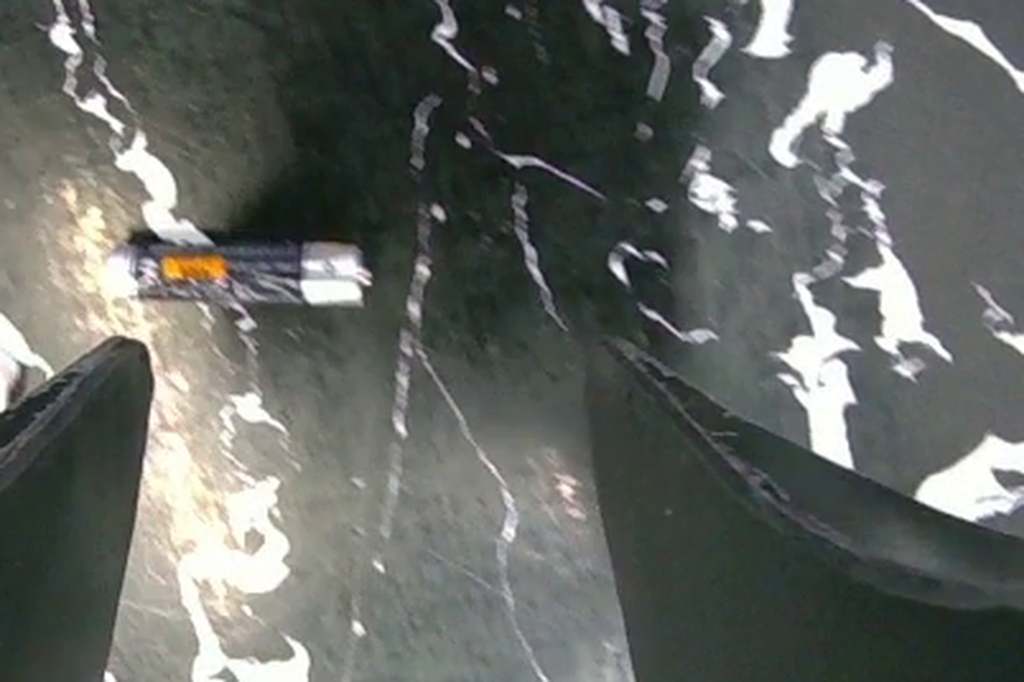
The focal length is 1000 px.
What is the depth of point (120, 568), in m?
0.136
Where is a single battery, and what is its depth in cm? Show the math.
Pixel: (240, 271)
Endpoints: (108, 273), (368, 273)
Span in pixels = 368 - 108 = 260 px
True span: about 4.4 cm
Depth = focal length * true span / span in pixels = 1000 * 4.4 / 260 = 16.9 cm
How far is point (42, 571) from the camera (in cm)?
10.3
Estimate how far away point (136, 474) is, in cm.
14.4
